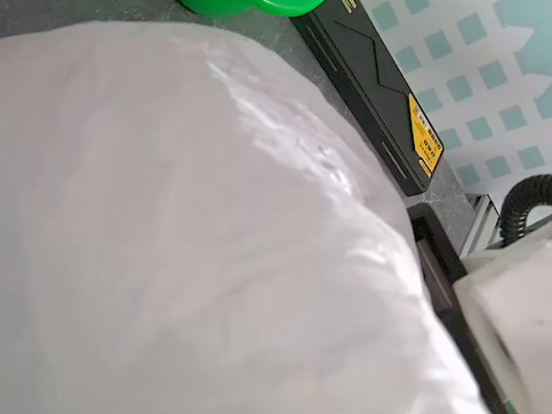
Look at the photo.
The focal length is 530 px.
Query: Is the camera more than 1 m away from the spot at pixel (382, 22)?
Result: No
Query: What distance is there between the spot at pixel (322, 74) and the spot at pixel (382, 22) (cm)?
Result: 17.9 cm
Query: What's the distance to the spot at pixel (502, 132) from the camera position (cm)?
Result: 65.9 cm
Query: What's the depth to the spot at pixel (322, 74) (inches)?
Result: 21.8 in
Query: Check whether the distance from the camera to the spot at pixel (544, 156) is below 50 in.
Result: Yes
